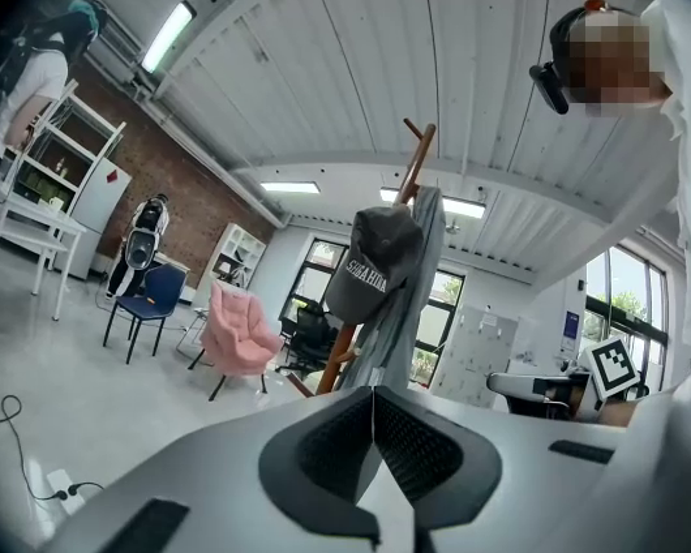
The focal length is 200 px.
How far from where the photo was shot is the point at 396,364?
1.305ft

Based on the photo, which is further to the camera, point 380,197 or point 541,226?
point 380,197

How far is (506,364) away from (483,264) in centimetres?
180.4

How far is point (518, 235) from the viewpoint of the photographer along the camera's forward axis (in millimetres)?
2172

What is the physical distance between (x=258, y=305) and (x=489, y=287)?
3617 millimetres

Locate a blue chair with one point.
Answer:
[146, 296]

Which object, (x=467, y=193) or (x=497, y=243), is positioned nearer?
(x=467, y=193)

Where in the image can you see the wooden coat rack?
(419, 158)

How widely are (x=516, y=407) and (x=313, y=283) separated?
4.45 metres

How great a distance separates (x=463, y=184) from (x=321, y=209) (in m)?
2.85

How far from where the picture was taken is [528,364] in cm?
220.7

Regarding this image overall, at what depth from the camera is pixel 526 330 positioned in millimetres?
2469

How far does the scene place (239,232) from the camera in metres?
3.86

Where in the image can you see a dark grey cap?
(374,266)

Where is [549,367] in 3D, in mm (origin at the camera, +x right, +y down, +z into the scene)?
(3468, 1545, 2130)

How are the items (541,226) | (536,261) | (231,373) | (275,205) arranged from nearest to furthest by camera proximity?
1. (231,373)
2. (541,226)
3. (536,261)
4. (275,205)

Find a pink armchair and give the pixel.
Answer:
[237,333]

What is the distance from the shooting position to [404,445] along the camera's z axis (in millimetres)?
70

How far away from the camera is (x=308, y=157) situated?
2.59 metres

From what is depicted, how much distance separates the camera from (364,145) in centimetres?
211.0

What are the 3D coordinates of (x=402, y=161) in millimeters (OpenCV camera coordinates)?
(600, -1300, 1979)
